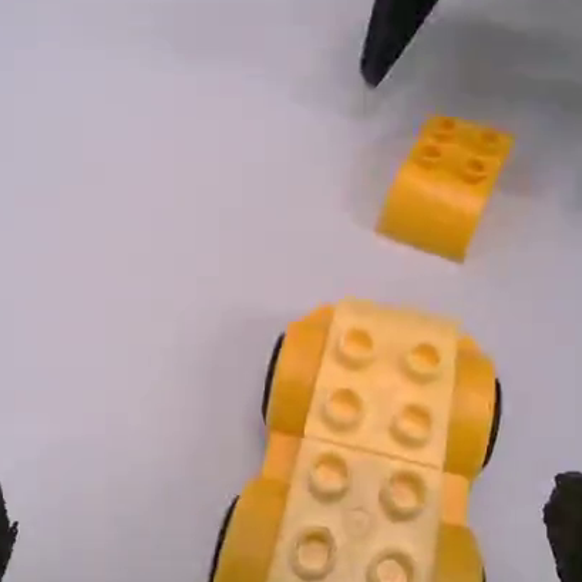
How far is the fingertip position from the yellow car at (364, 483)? The yellow car at (364, 483) is located 32 millimeters from the end effector's fingertips.
